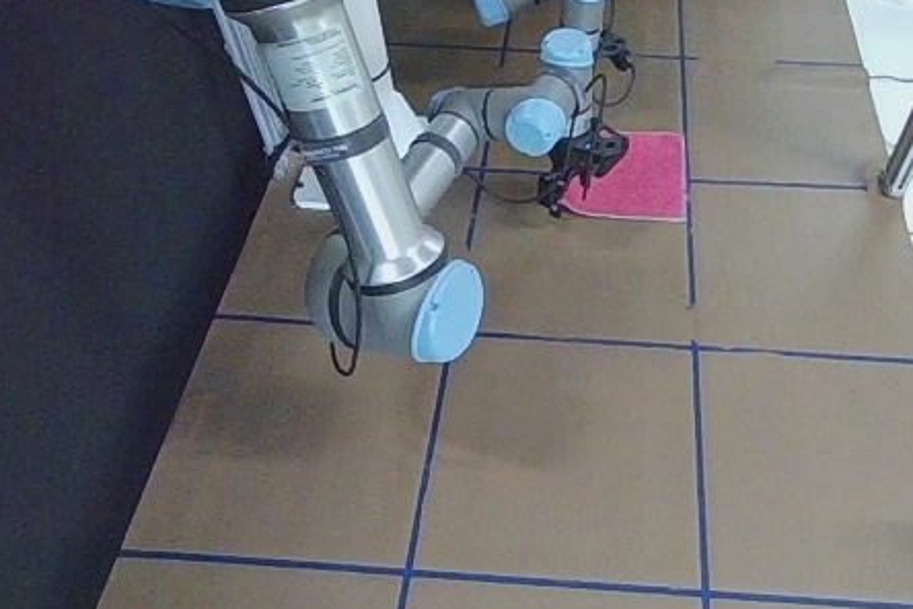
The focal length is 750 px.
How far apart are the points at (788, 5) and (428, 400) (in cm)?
135.2
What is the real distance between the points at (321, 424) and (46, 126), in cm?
52.3
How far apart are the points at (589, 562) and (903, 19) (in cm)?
172.0
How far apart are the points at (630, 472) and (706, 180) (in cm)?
65.1
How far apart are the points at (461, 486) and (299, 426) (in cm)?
27.3
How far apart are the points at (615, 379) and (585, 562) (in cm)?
30.4
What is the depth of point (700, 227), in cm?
139.0
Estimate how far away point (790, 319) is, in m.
1.27
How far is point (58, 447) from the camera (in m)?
1.03
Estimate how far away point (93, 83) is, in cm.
101.9
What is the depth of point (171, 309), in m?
1.32
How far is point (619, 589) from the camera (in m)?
1.00
